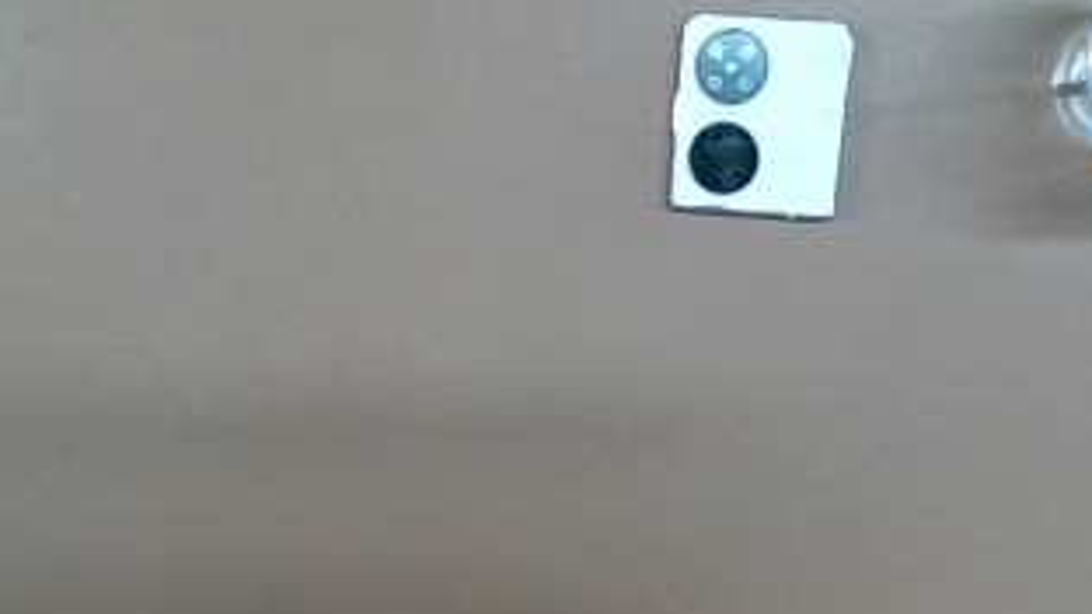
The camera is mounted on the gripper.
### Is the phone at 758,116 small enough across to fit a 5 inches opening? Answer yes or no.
yes

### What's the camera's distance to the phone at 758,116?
The depth is 613 millimeters.

